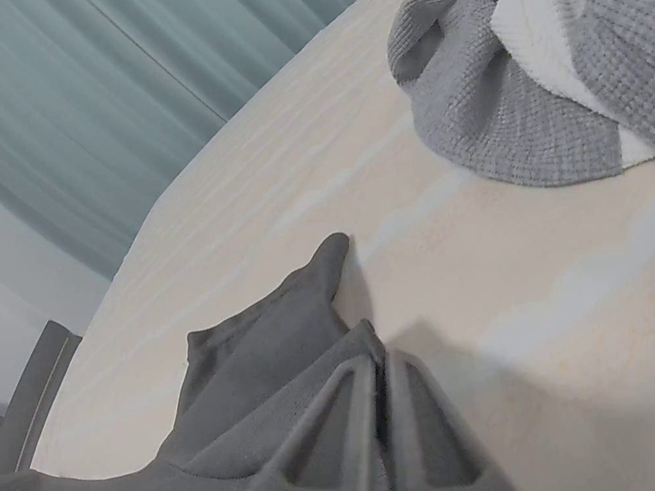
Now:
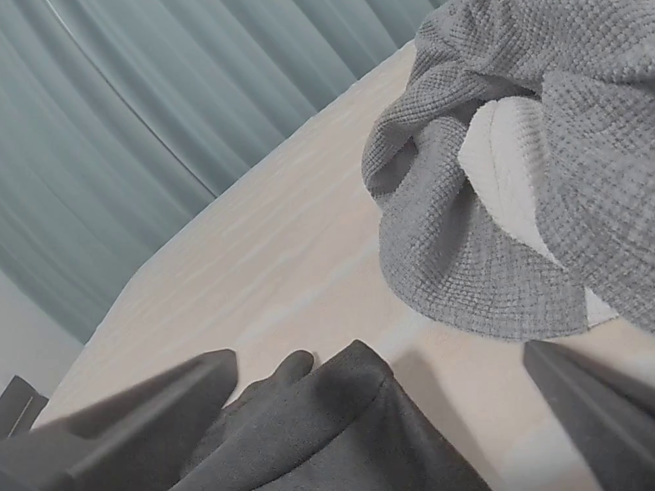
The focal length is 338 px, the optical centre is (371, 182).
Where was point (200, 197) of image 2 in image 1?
[211, 122]
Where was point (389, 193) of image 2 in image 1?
[416, 76]
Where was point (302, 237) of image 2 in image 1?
[327, 133]
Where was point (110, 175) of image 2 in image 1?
[120, 110]
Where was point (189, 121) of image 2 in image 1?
[196, 47]
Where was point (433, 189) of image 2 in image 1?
[466, 54]
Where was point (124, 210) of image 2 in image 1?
[138, 143]
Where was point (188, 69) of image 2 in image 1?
out of view
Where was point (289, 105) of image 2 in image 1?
[298, 22]
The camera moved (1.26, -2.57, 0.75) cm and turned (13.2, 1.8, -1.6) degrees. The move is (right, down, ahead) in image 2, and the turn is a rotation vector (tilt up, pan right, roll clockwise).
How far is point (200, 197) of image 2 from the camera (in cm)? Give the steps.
Match in image 1: (211, 122)
Lens distortion: too large to triangulate
Estimated depth ≈ 139.1 cm
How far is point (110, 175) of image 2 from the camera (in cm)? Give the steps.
Match in image 1: (120, 110)
Lens distortion: too large to triangulate
Estimated depth ≈ 132.8 cm
